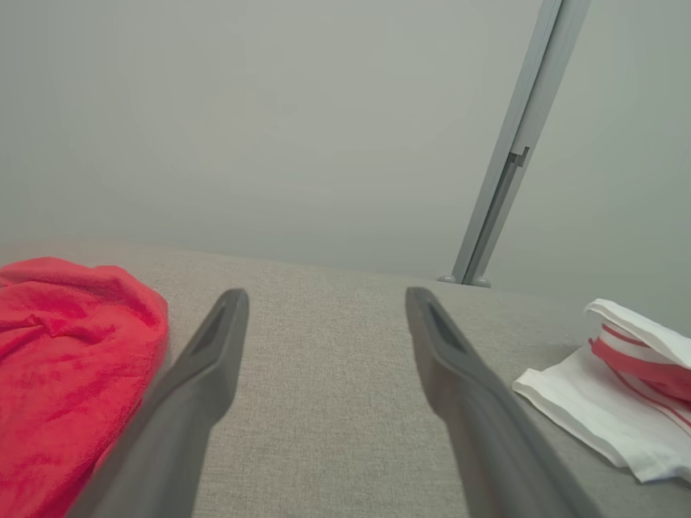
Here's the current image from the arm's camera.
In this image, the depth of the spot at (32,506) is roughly 14.5cm.
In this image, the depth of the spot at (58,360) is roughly 19.8cm.
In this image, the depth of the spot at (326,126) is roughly 63.9cm.
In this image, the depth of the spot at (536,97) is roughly 65.5cm.
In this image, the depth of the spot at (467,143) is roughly 67.1cm.
